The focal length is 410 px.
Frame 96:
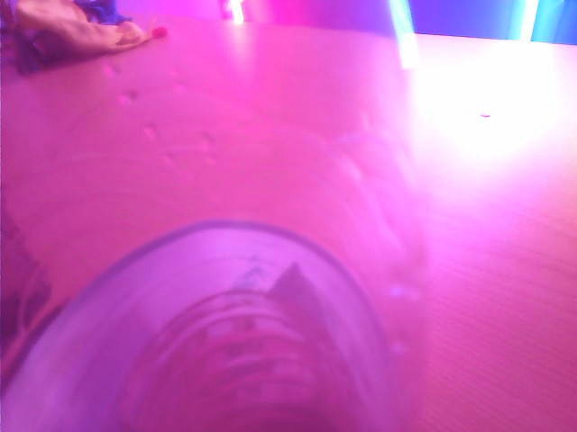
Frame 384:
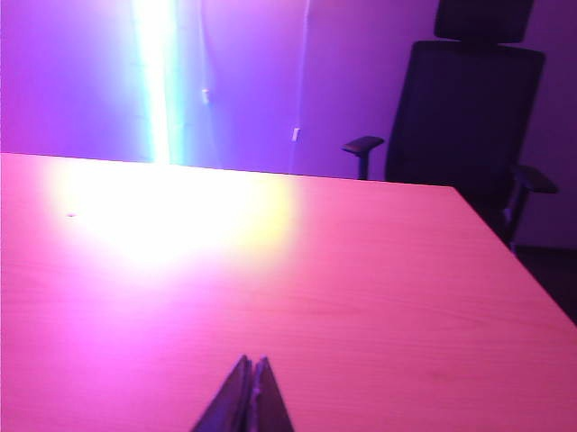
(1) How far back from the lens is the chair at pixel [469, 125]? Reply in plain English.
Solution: Along the camera's viewing axis, the chair at pixel [469, 125] is 56.2 inches out.
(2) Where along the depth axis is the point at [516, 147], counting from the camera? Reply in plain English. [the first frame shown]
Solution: Measured from the camera, the point at [516, 147] is 13.1 inches away.
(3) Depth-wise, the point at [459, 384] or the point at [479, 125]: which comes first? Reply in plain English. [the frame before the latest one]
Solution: The point at [459, 384] and the point at [479, 125] differ in depth, and the closer of them is the point at [459, 384].
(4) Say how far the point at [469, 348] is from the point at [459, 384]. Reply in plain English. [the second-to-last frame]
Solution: As the crow flies, the point at [469, 348] to the point at [459, 384] is 0.8 inches.
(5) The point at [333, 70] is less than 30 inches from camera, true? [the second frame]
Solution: no
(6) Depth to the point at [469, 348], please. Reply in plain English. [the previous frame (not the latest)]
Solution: Along the camera's viewing axis, the point at [469, 348] is 7.8 inches out.
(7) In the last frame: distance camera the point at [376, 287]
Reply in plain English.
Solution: The distance from the camera to the point at [376, 287] is 16.8 inches.
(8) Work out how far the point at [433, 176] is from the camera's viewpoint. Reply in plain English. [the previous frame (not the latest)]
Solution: The picture puts the point at [433, 176] at a depth of 12.5 inches.
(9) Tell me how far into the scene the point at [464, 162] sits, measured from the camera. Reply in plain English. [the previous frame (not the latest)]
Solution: The estimated depth of the point at [464, 162] from the camera is 12.8 inches.
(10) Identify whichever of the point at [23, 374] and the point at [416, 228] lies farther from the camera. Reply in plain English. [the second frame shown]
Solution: For the point at [23, 374] versus the point at [416, 228], the deeper object is the point at [416, 228].
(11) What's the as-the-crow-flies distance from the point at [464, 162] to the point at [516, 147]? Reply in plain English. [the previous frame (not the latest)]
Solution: The point at [464, 162] and the point at [516, 147] sit about 1.9 inches from each other.
